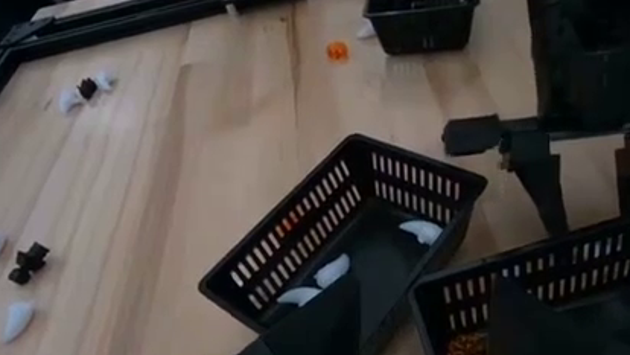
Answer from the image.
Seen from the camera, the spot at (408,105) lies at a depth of 17.9 in.
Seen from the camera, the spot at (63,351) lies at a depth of 14.1 in.
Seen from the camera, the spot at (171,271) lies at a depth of 15.2 in.
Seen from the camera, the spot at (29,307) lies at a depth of 15.5 in.
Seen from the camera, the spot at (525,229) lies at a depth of 12.7 in.
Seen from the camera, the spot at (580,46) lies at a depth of 9.4 in.
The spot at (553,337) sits 2.7 in from the camera.
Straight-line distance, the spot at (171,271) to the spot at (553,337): 13.8 in.
